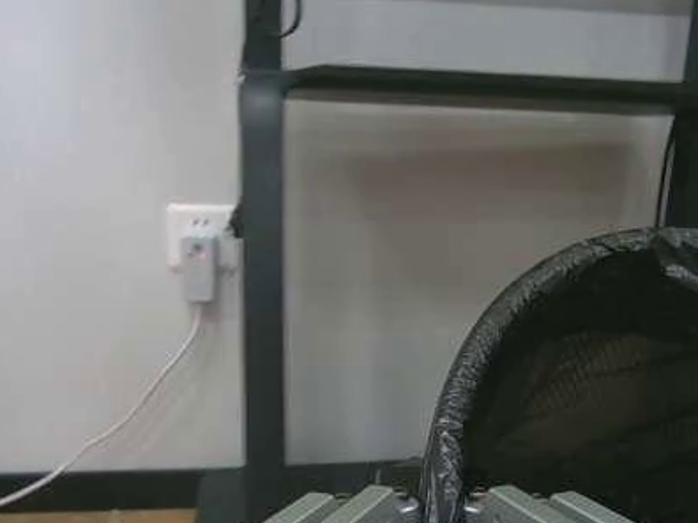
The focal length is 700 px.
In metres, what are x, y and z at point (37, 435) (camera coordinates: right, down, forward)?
(-0.427, 0.241, 0.969)

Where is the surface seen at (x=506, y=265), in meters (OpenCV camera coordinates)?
(0.218, 0.007, 0.960)

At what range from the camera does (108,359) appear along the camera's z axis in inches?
37.57

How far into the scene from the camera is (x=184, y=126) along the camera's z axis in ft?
2.96

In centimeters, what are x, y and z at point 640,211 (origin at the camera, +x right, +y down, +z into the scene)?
(40.8, -7.0, 95.9)

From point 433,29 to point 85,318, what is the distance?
587 millimetres

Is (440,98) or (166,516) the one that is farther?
(166,516)

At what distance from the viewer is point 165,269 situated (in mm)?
935

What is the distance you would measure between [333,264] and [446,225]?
0.16 metres

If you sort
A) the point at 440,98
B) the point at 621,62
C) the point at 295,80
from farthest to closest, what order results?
the point at 621,62, the point at 440,98, the point at 295,80

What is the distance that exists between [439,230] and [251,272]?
1.195 feet

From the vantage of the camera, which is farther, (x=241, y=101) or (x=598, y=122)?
(x=598, y=122)

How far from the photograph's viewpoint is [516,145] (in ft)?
3.05

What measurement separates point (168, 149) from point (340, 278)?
0.27 meters

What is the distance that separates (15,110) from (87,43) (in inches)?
4.77

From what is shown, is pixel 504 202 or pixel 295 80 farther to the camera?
pixel 504 202

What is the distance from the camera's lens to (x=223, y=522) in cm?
80.5

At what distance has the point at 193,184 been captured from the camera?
91.7 centimetres

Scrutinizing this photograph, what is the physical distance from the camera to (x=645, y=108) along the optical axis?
721 millimetres

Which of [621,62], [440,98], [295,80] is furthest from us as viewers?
[621,62]

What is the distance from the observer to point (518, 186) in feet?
3.08

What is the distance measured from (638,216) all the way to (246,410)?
61.8 centimetres

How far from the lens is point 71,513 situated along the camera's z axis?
98.3 cm
